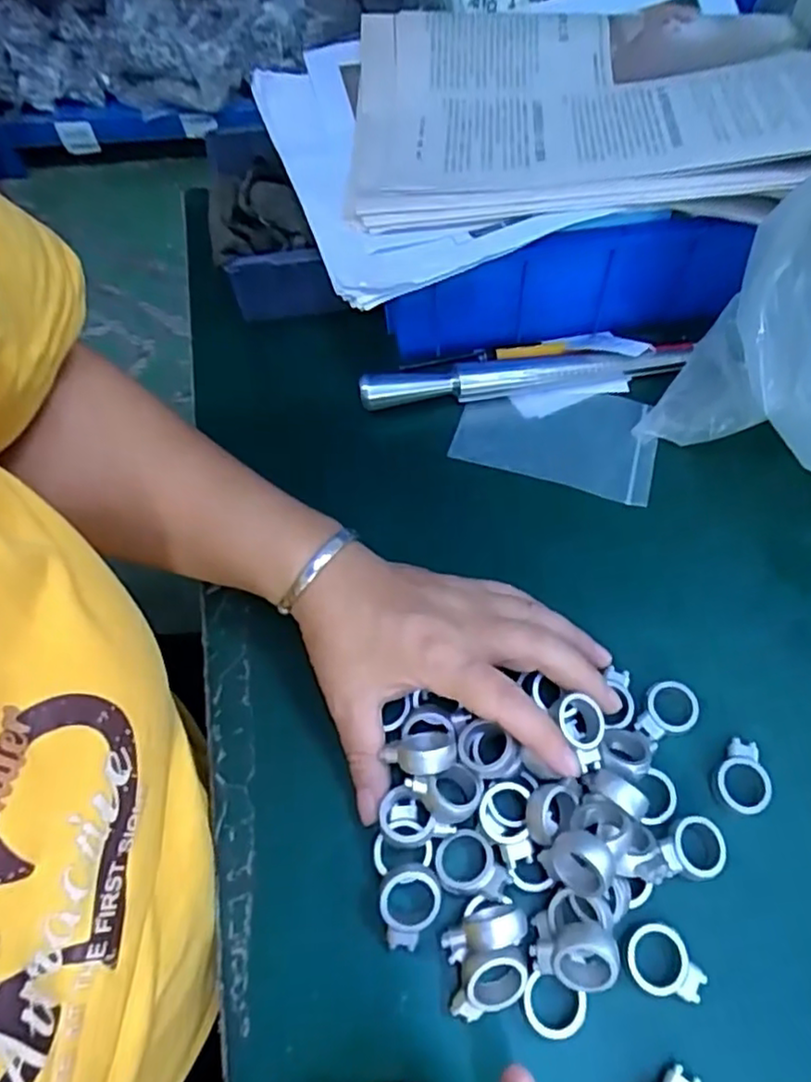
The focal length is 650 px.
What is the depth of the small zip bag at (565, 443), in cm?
41.7
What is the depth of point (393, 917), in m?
0.27
